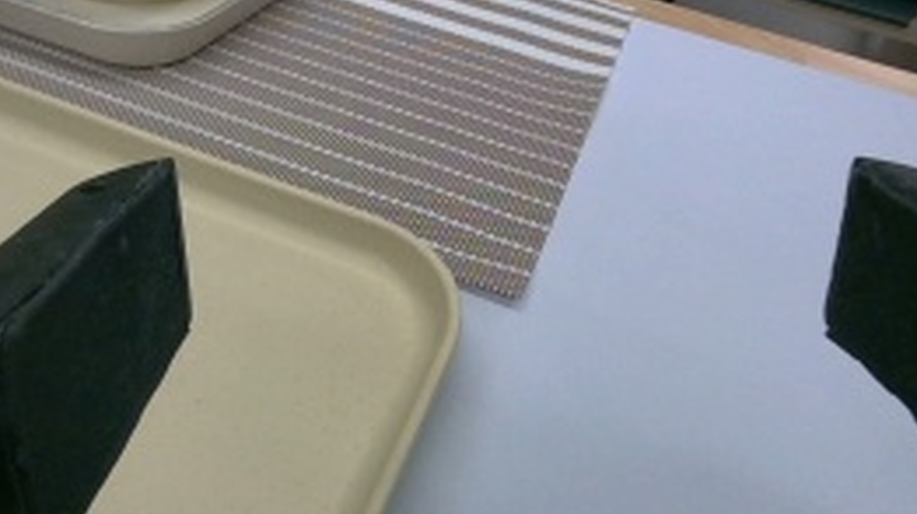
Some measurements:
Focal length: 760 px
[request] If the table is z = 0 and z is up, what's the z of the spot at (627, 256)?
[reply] about 0 millimeters
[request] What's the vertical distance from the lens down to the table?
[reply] about 146 millimeters
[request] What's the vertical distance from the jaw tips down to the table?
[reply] about 79 millimeters
